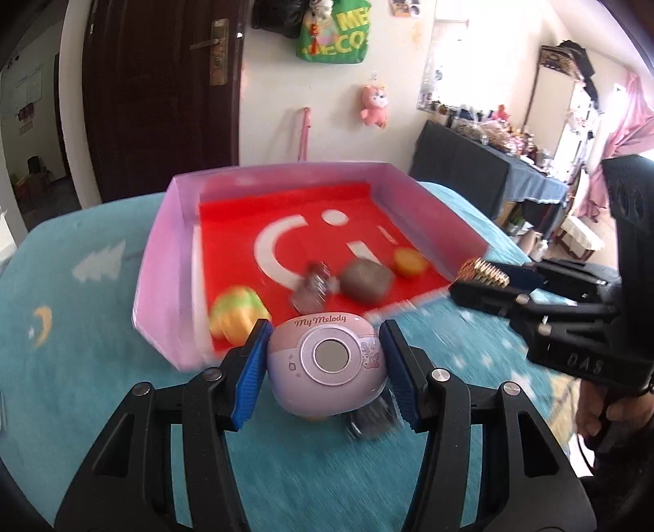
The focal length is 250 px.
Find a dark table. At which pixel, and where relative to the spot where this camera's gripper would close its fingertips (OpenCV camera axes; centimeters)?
[490, 175], offset (79.7, -44.2, 84.0)

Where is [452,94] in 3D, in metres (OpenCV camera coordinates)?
(0.825, -1.073, 1.216)

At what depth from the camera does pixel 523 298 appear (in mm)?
122

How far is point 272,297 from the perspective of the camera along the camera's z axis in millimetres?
228

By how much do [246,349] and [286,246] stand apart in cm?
20.2

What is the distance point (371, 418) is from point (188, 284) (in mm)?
203

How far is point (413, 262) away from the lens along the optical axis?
0.262 metres

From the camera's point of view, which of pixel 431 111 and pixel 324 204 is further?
pixel 431 111

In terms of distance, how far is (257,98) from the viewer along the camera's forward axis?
0.974 m

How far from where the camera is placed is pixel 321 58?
2.721 feet

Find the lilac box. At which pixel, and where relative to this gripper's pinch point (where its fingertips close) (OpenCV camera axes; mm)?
(163, 286), offset (-133, -13, 47)

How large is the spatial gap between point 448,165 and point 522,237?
1071mm

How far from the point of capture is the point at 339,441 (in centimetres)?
14.0

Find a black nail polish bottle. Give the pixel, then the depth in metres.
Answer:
(370,417), 0.139 metres

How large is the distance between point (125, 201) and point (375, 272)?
0.425 meters

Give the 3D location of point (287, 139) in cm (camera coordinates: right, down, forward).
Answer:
(-18.6, -61.3, 116.7)

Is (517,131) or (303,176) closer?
(303,176)

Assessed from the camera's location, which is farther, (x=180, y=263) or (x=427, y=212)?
(x=427, y=212)

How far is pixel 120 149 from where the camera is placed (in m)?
0.748

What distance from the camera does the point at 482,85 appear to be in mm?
1194
